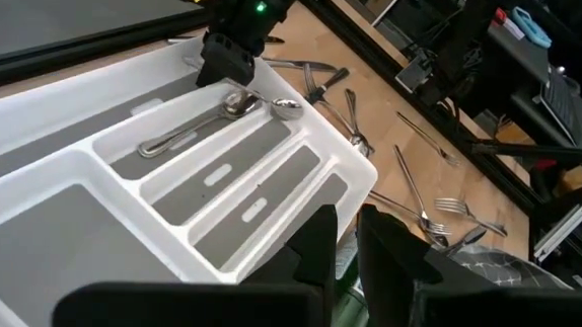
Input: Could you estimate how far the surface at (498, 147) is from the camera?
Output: Somewhere near 0.683 m.
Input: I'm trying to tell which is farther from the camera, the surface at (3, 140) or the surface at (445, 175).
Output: I'd go with the surface at (445, 175).
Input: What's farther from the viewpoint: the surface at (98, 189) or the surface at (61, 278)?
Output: Looks like the surface at (98, 189).
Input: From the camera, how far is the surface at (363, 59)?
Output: I'd say 0.738 m.
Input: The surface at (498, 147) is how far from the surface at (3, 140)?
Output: Roughly 0.799 m.
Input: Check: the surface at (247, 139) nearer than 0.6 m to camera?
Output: Yes.
